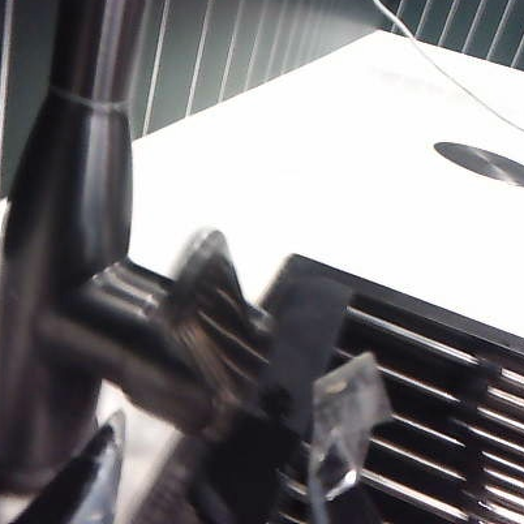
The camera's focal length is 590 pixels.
> Estimate the distance from the fingertips to the faucet at <82, 318>. A rough figure will do.
4 inches.
